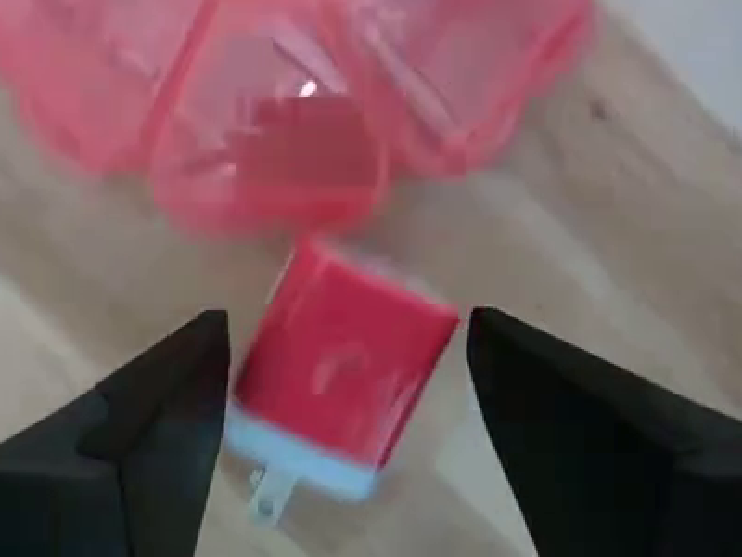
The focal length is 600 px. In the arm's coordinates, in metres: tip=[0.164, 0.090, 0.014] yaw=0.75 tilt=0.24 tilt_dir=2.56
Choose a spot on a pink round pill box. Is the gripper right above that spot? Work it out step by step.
Pink round pill box: pixel (273, 95)
Going straight down, the gripper lands at: (347, 296)
Offset right in the image ≈ -0.014 m
Offset up in the image ≈ 0.043 m
Image right, in the arm's axes = (cos(yaw), sin(yaw)) = (cos(0.75), sin(0.75)) = (0.732, 0.682)
Image up, in the arm's axes = (-sin(yaw), cos(yaw)) = (-0.682, 0.732)
Move = offset right × image right + offset up × image up = -0.014 × (0.732, 0.682) + 0.043 × (-0.682, 0.732) = (-0.040, 0.022) m
Goal = tip + move = (0.164, 0.090) + (-0.040, 0.022) = (0.124, 0.112) m
Length of the move = √((-0.040)² + 0.022²) = 0.046 m
Lined up (within 0.02 m)? 0.046 ≥ 0.02, so no
